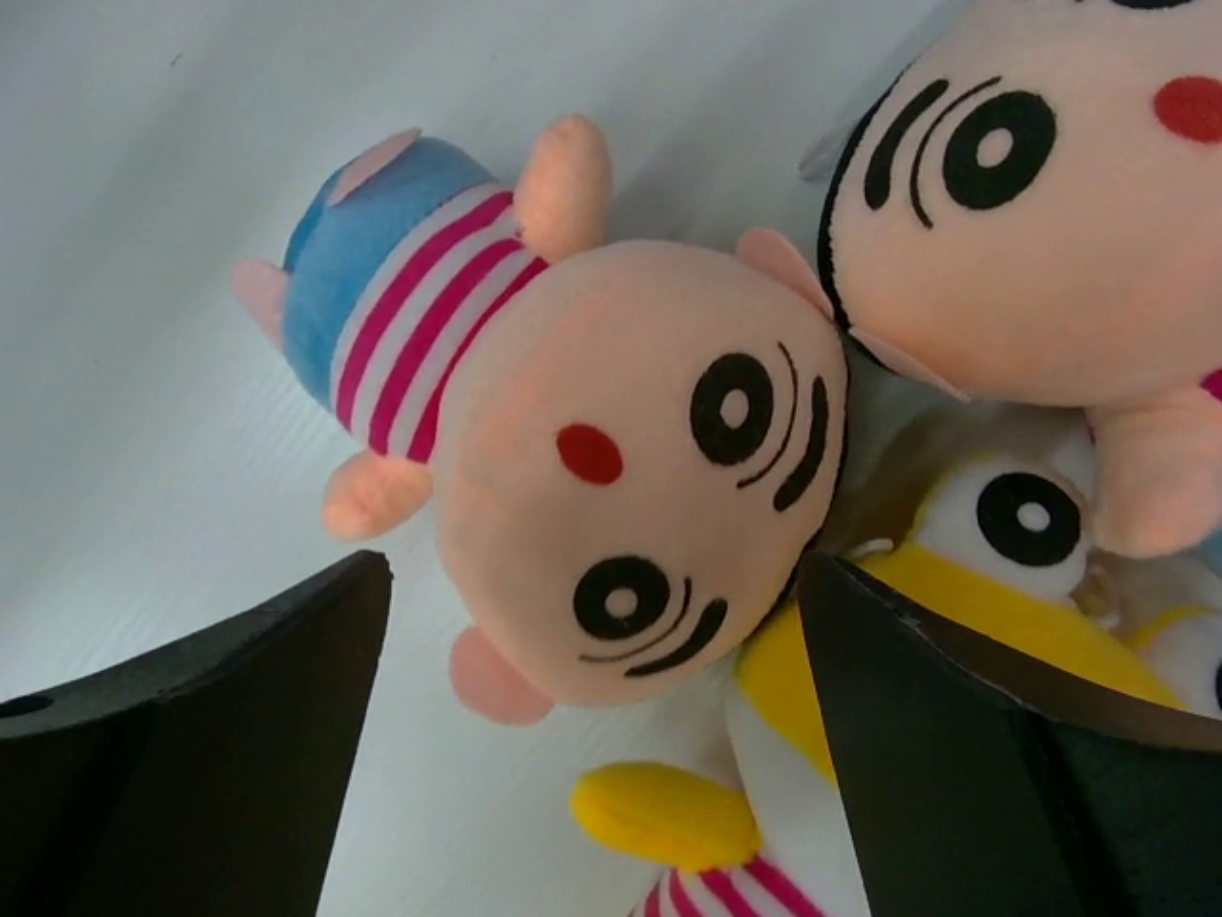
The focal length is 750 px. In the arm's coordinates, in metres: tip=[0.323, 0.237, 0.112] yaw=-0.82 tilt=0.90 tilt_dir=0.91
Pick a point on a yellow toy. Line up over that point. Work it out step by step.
Yellow toy: at (990, 558)
Where the gripper would land: (601, 560)
Offset right in the picture ≈ 0.087 m
Offset up in the picture ≈ -0.001 m
Picture right, in the arm's axes = (cos(yaw), sin(yaw)) = (cos(-0.82), sin(-0.82)) = (0.682, -0.731)
Picture up, in the arm's axes = (-sin(yaw), cos(yaw)) = (0.731, 0.682)
Move = offset right × picture right + offset up × picture up = 0.087 × (0.682, -0.731) + (-0.001) × (0.731, 0.682) = (0.059, -0.064) m
Target = tip + move = (0.323, 0.237) + (0.059, -0.064) = (0.382, 0.173) m
Distance to move = √(0.059² + (-0.064)²) = 0.087 m
Lined up before moving (within 0.02 m)? 0.087 ≥ 0.02, so no
